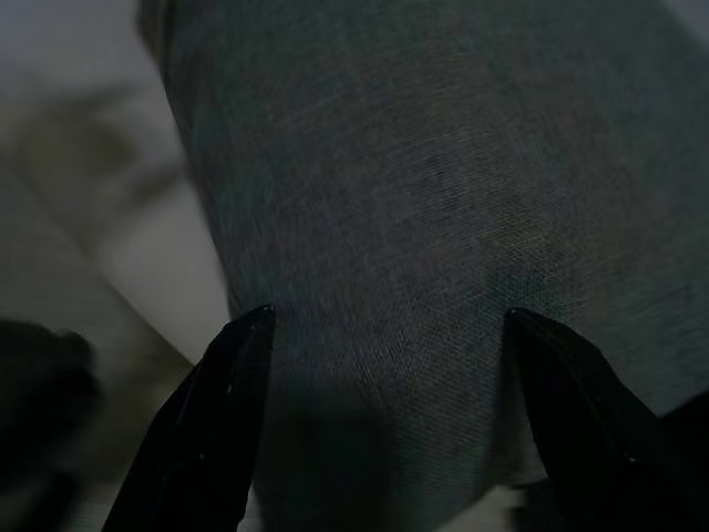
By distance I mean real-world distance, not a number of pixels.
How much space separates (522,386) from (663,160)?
0.239 ft

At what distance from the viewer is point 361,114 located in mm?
116

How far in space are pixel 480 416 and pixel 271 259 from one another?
0.066m

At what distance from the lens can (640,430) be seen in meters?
0.070

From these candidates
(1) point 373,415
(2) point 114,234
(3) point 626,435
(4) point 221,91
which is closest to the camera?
(3) point 626,435

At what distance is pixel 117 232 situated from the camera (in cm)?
20.8

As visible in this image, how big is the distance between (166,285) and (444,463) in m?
0.140

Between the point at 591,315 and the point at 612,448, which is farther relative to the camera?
the point at 591,315

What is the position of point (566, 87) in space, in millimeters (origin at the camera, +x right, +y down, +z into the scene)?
(58, -47, 122)

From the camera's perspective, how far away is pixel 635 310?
0.388 feet

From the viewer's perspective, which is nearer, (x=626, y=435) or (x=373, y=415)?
(x=626, y=435)

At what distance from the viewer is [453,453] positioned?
116mm

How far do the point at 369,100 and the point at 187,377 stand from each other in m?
0.079

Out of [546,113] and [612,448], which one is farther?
[546,113]

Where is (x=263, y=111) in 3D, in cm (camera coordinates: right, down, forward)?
(-2.6, -4.2, 12.9)

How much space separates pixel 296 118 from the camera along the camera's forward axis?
12.4 cm

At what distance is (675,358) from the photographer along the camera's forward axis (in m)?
0.125

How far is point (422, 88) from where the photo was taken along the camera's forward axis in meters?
0.116

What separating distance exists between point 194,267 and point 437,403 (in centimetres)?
13.3

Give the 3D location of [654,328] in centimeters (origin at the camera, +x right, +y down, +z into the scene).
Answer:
(8.1, 1.8, 12.1)

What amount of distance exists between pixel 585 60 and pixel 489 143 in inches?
1.68

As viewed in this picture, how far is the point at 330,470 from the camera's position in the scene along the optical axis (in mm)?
119

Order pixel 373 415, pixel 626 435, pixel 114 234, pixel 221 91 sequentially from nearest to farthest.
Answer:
1. pixel 626 435
2. pixel 373 415
3. pixel 221 91
4. pixel 114 234
